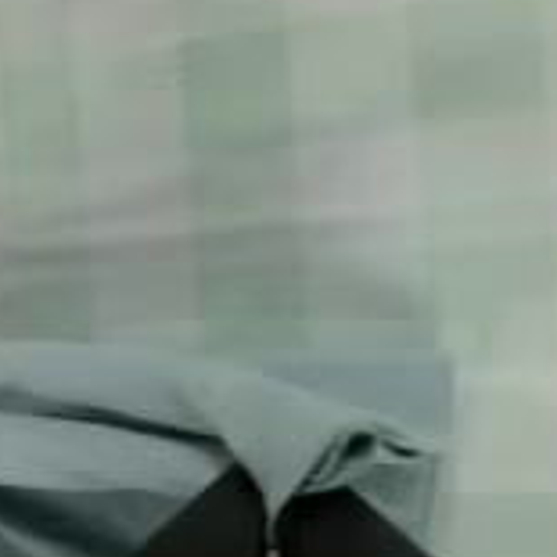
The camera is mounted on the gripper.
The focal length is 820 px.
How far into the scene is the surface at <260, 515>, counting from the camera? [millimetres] Roughly 154 mm
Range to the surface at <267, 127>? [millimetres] Roughly 279 mm
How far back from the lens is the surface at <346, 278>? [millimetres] Roughly 272 mm
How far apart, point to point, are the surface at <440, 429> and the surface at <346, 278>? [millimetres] Roughly 57 mm
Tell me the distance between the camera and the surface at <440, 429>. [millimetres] Roughly 260 mm
